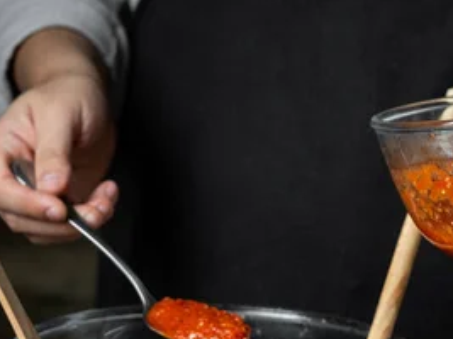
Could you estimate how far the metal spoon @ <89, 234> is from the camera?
about 1.36 m
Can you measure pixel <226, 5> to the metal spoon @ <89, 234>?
about 0.34 m
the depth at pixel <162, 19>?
about 1.67 m
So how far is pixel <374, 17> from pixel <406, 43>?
about 0.03 m
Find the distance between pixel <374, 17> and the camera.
about 1.63 m
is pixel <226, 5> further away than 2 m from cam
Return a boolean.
false
